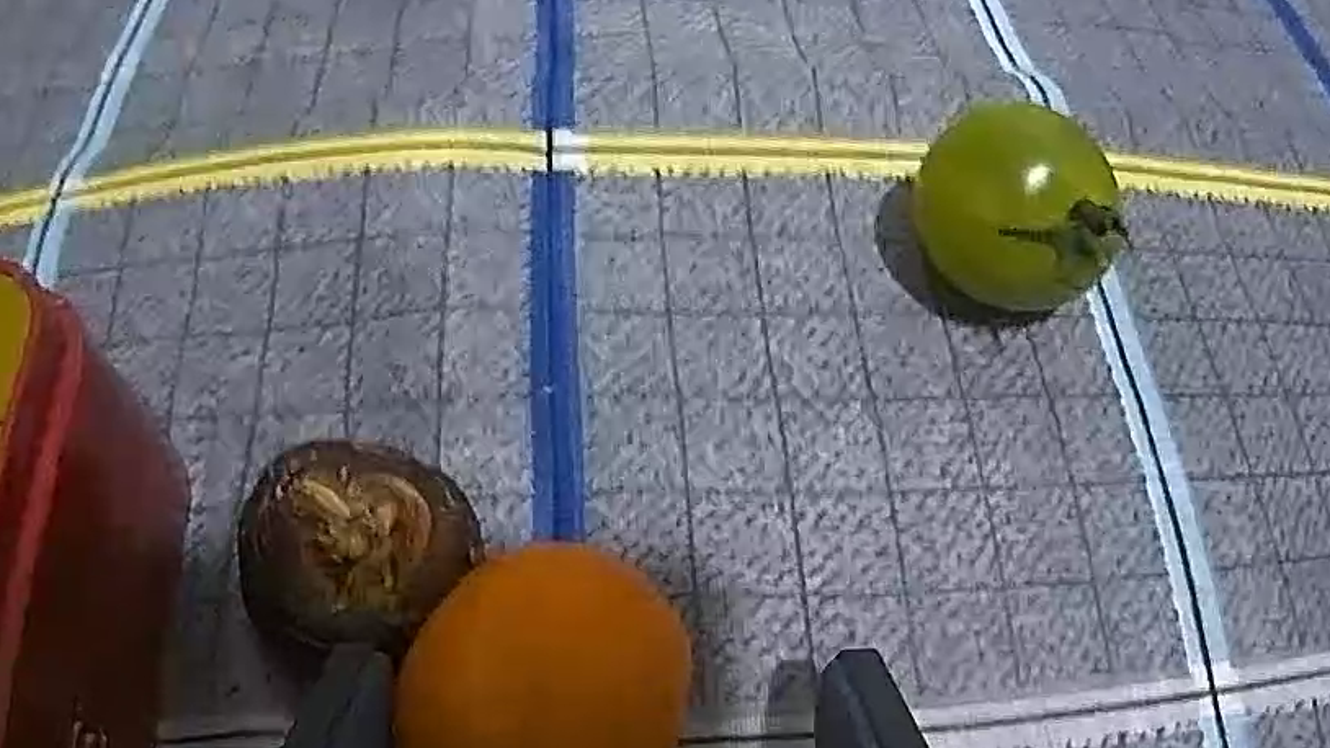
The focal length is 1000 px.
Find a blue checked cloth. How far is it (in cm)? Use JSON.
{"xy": [763, 5], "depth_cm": 21.5}
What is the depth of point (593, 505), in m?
0.152
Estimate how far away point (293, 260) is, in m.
0.177
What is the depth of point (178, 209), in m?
0.184
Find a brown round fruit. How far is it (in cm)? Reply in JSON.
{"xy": [358, 544], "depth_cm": 12.8}
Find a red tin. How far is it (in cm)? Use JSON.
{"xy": [61, 609], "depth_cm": 10.8}
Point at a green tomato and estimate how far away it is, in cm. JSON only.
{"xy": [1017, 204], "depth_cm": 14.7}
